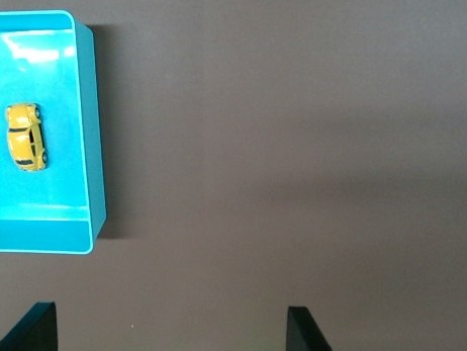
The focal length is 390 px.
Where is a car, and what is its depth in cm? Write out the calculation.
Location: (25, 136)
Opposite edges: (19, 103), (30, 171)
Size in pixels = √((30 − 19)² + (171 − 103)²) = 69 px
Real size ≈ 10.4 cm
Distance = focal length × real size / size in pixels = 390 × 10.4 / 69 = 58.8 cm
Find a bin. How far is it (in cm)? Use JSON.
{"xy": [95, 136], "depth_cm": 57.9}
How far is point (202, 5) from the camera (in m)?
0.548
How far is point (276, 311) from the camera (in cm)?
67.3
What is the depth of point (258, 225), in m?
0.632
